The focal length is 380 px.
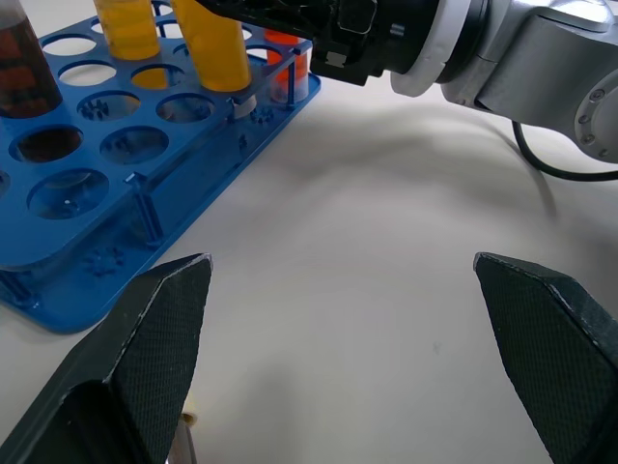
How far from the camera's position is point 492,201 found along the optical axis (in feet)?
0.737

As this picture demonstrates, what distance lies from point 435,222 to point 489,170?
0.066 m

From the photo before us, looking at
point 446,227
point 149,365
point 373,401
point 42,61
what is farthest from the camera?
point 446,227

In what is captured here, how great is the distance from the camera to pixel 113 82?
201mm

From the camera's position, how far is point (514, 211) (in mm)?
221

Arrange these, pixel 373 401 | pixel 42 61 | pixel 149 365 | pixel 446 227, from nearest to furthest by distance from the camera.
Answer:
pixel 149 365 < pixel 373 401 < pixel 42 61 < pixel 446 227

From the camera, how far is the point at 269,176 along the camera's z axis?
8.96 inches

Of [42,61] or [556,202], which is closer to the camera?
[42,61]

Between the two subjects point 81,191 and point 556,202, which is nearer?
point 81,191

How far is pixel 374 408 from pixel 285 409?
0.033 metres

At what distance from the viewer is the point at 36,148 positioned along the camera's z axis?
174 mm

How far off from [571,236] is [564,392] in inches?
6.96

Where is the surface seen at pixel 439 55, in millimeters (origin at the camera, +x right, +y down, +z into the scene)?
(55, -75, 160)

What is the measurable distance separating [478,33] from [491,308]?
12.8 cm

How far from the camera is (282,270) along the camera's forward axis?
182 mm

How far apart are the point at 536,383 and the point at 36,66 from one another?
0.703 ft

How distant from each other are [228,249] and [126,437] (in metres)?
0.131

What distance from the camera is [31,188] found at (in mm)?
148

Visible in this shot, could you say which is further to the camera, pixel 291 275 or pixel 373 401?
pixel 291 275

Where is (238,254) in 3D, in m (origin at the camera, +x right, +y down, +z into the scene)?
(-0.035, 0.011, 0.187)

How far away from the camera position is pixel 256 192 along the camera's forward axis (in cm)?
21.8

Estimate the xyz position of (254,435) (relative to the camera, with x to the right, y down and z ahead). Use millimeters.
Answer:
(-19, 71, 132)

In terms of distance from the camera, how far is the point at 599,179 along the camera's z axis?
0.237 m
